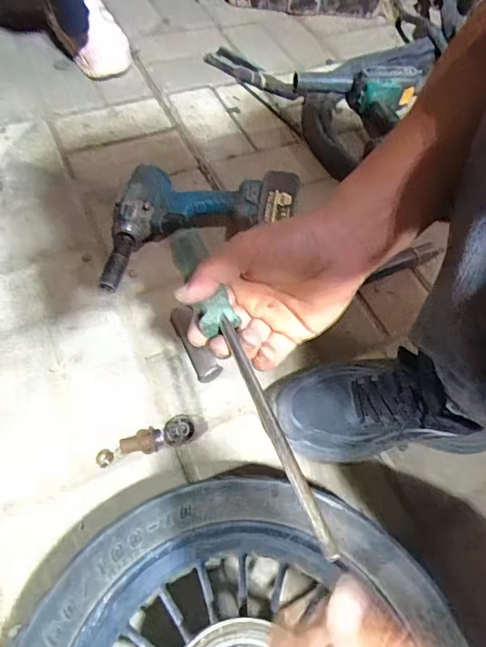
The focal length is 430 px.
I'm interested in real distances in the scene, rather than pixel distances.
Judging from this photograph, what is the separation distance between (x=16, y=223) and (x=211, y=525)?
1.595 ft

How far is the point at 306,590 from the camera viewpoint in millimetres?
416

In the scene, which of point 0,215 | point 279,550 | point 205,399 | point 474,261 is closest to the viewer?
point 474,261

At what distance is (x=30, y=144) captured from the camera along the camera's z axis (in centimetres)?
67.7

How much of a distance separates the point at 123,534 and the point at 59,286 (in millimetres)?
331

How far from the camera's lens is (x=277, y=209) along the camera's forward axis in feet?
1.83

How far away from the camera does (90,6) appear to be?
0.73m

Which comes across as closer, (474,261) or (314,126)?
(474,261)

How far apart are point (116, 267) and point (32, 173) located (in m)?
0.23

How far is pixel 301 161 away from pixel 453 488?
1.743ft

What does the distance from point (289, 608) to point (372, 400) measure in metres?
0.21

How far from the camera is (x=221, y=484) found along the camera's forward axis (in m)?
0.40

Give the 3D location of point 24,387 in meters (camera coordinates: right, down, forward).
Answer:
(-0.250, 0.073, 0.495)

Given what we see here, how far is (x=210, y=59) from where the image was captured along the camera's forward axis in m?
0.82

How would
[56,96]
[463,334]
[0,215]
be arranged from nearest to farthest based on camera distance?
1. [463,334]
2. [0,215]
3. [56,96]

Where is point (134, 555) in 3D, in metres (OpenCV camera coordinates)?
(-0.090, 0.193, 0.360)

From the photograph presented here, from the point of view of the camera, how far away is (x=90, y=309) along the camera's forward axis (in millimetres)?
554

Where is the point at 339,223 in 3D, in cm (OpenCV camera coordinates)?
(6.1, -6.3, 27.4)

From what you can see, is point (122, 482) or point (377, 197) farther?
point (122, 482)

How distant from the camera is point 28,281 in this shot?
0.56 metres

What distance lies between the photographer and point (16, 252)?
57.9cm

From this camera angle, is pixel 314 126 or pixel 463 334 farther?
pixel 314 126

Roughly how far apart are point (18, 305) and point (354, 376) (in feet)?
1.37
